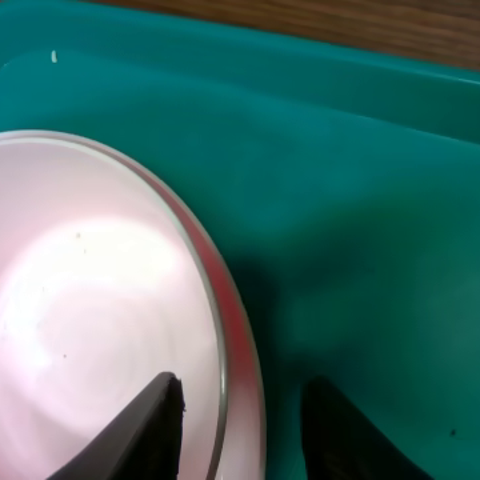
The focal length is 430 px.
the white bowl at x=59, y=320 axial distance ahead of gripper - 5.2 cm
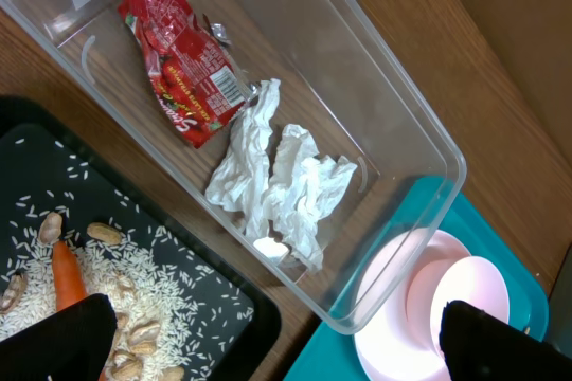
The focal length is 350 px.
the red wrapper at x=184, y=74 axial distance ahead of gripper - 22.3 cm
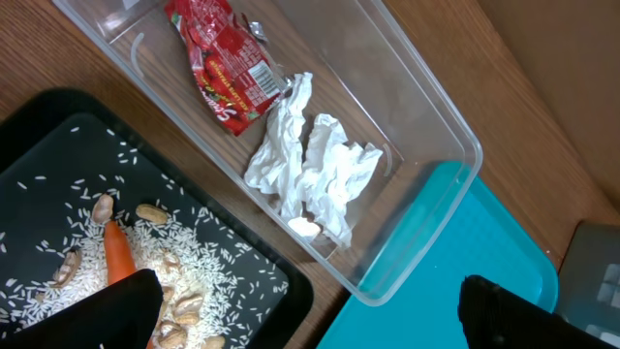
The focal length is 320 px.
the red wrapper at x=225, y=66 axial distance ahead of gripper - 22.5 cm
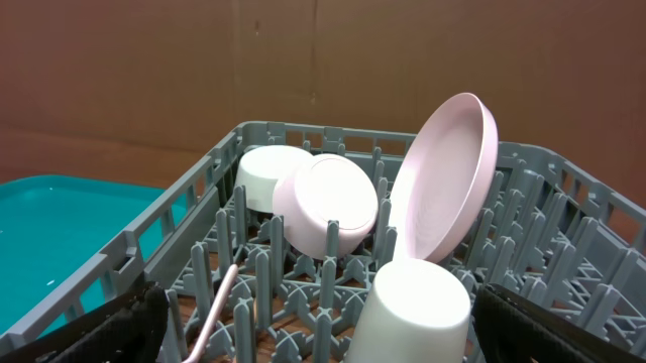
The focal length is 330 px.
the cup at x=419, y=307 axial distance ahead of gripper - 6.5 cm
